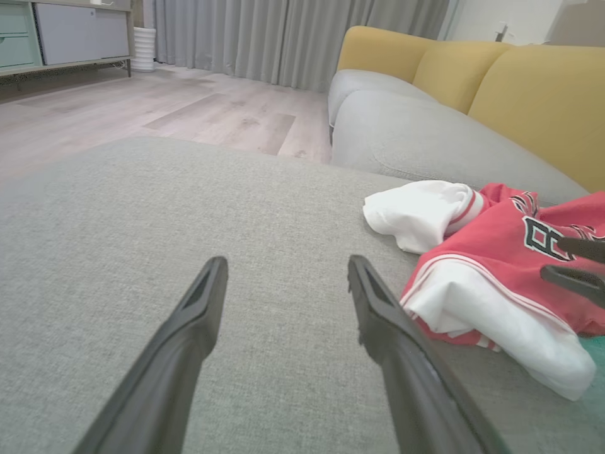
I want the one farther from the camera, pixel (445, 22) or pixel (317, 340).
Pixel (445, 22)
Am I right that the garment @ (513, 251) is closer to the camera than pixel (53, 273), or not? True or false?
False
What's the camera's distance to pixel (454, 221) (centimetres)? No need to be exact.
About 25 cm
